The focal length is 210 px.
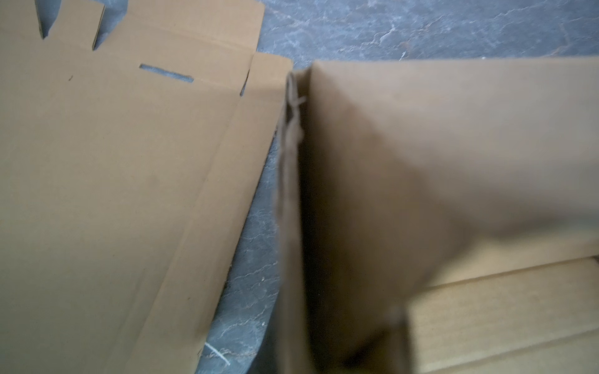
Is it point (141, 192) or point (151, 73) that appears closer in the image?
point (141, 192)

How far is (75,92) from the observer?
19.8cm

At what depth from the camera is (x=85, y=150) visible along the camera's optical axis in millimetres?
180

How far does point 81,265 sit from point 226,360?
123 mm

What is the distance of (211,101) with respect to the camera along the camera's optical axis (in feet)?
0.686

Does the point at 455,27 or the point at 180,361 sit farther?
the point at 455,27

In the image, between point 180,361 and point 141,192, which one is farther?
point 141,192

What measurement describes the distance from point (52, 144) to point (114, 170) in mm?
60

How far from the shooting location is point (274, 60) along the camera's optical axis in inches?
8.65

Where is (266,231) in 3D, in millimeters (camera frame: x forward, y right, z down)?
(173, -27, 42)

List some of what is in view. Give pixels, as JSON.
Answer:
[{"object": "raised cardboard panel", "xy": [421, 146]}]

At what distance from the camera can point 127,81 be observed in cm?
20.8

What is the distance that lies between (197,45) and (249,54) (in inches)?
2.29

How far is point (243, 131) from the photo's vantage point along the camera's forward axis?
200mm

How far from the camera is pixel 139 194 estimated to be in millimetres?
172

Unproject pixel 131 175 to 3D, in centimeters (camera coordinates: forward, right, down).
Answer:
(17.7, -14.1, -0.1)

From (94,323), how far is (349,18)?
0.377 metres

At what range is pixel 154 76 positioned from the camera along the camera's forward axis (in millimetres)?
213
